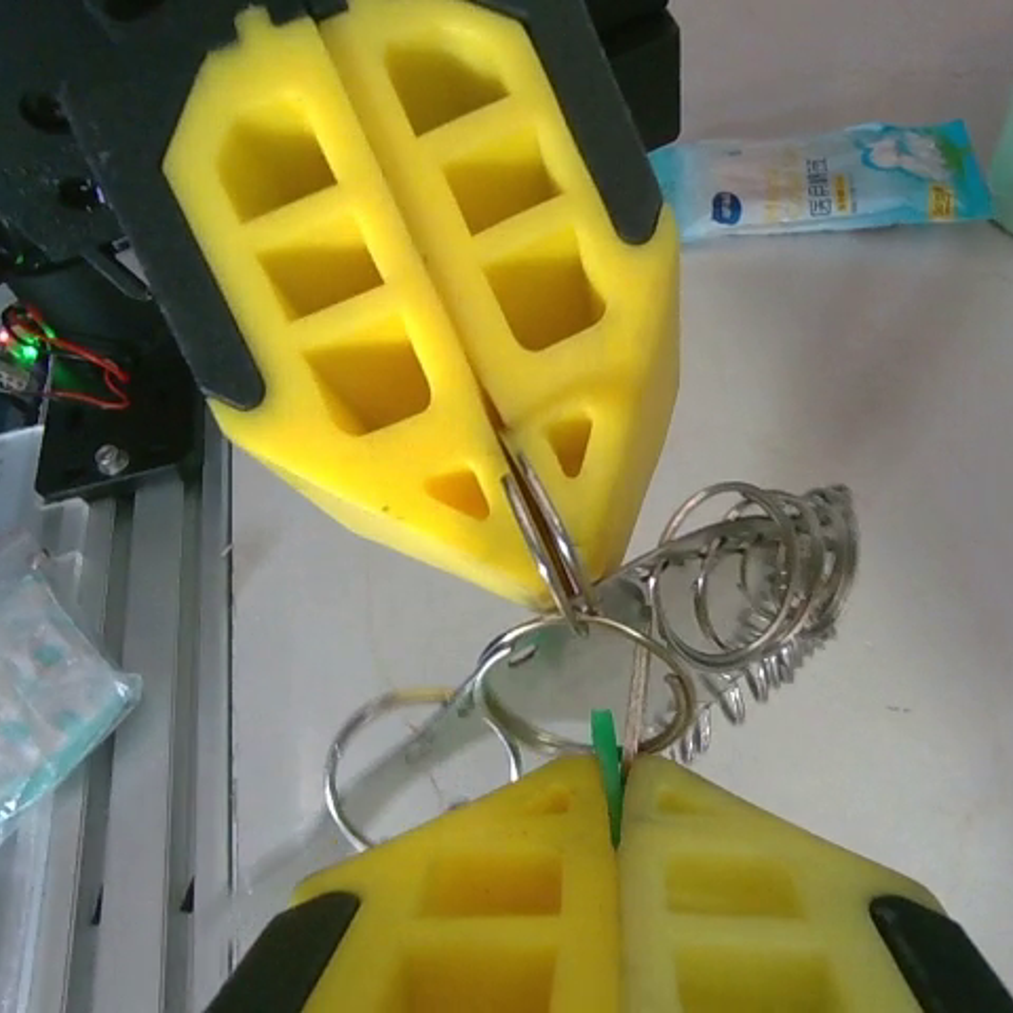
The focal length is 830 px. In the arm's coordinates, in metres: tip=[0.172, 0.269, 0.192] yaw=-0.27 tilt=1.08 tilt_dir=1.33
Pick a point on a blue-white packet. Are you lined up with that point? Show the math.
Blue-white packet: pixel (876, 174)
Spot straight below the gripper: (644, 977)
Error right in the picture ~ 0.124 m
Error up in the picture ~ 0.354 m
Picture right, in the arm's axes = (cos(yaw), sin(yaw)) = (cos(-0.27), sin(-0.27)) = (0.964, -0.267)
Picture up, in the arm's axes = (-sin(yaw), cos(yaw)) = (0.267, 0.964)
Move = error right * picture right + error up * picture up = 0.124 * (0.964, -0.267) + 0.354 * (0.267, 0.964) = (0.214, 0.308) m
New position = tip + move = (0.172, 0.269) + (0.214, 0.308) = (0.386, 0.577) m
Distance to move = sqrt(0.214**2 + 0.308**2) = 0.375 m
Lined up (within 0.02 m)? 0.375 >= 0.02, so no
